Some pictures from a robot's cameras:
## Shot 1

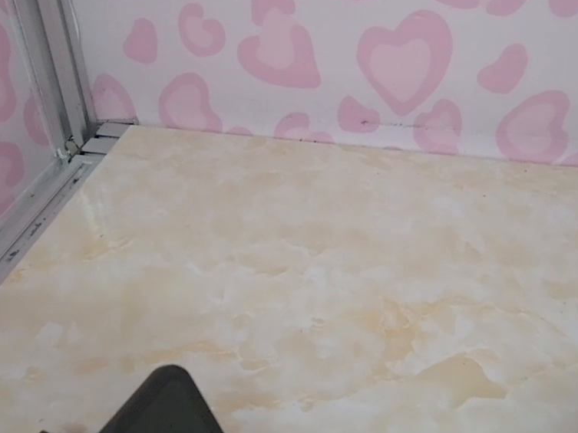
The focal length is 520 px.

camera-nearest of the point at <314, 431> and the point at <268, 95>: the point at <314, 431>
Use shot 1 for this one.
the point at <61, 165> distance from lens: 46.6 cm
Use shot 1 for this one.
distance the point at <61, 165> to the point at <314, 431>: 34.8 cm
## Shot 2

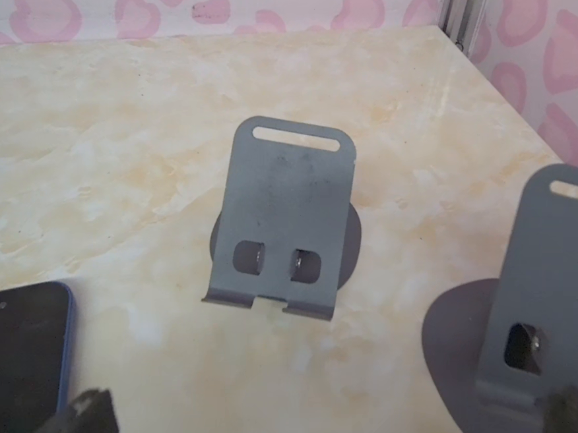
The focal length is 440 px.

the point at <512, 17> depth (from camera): 40.2 cm
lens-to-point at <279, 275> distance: 21.1 cm
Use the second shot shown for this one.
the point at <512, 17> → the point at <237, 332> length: 38.5 cm
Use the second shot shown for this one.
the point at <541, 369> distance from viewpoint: 15.8 cm
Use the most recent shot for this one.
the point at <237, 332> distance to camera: 21.8 cm
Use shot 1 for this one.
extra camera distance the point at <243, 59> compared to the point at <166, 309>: 17.2 cm
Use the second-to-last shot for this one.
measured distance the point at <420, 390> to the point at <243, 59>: 31.2 cm
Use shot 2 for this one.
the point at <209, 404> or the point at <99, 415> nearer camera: the point at <99, 415>
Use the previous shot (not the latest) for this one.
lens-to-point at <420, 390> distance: 24.5 cm
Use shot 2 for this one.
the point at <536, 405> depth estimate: 15.8 cm
